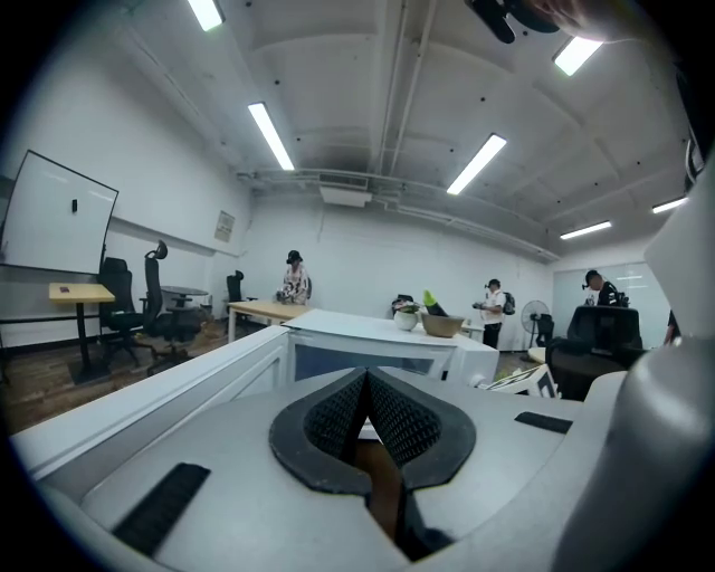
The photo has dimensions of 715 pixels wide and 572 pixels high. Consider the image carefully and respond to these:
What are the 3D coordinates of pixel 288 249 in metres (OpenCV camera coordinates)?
(-1.550, -0.764, 3.415)

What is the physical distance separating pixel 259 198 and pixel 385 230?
3.13 m

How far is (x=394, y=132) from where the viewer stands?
2050mm

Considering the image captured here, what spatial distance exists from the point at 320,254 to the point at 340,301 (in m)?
1.06

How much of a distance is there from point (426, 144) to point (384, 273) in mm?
2467

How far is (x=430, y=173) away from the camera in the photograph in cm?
287.5

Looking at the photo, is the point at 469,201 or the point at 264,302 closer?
the point at 264,302

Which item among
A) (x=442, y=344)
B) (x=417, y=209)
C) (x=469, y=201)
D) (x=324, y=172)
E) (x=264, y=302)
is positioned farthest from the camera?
(x=469, y=201)

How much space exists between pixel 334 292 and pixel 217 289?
8.192 feet

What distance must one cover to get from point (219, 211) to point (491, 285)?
17.792ft

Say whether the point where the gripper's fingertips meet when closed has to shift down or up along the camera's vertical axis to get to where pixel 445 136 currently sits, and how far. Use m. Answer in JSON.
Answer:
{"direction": "up", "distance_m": 2.369}

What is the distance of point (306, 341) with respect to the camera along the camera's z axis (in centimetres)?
30.7

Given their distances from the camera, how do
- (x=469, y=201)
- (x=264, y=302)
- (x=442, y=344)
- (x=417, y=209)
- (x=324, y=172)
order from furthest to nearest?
(x=469, y=201), (x=417, y=209), (x=324, y=172), (x=264, y=302), (x=442, y=344)

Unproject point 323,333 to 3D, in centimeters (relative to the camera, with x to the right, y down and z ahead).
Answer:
(-7.1, 9.1, 30.7)

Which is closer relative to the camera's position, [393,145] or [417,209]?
[393,145]

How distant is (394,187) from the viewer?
9.691ft

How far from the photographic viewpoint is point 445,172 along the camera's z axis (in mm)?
2761

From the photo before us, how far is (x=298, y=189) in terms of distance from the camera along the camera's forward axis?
347.4 cm

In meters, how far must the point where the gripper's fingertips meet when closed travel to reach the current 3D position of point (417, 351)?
0.24

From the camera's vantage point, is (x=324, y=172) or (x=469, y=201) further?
(x=469, y=201)

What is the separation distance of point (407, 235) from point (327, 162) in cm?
218.9

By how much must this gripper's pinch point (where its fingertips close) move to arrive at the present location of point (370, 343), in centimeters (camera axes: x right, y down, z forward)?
(0.9, 5.7, 19.9)

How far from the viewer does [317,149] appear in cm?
248.1

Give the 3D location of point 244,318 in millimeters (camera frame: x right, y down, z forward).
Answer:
(-2403, 694, 3033)

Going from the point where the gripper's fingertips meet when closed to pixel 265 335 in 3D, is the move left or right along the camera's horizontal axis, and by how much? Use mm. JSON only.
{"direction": "left", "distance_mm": 154}

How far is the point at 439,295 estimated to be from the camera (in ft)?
11.16

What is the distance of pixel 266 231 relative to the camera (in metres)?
3.43
